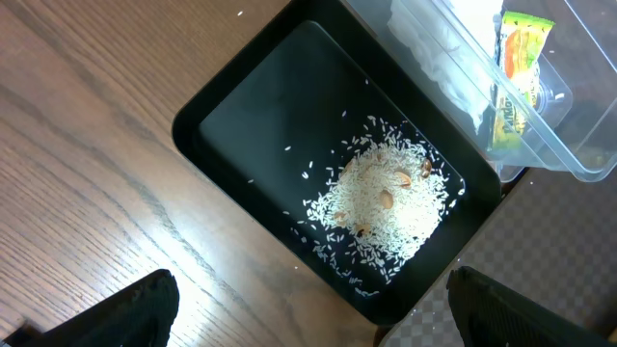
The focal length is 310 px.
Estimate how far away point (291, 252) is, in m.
0.285
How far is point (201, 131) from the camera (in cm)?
29.0
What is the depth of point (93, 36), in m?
0.271
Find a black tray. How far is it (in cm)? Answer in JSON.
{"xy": [260, 106], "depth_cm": 30.0}
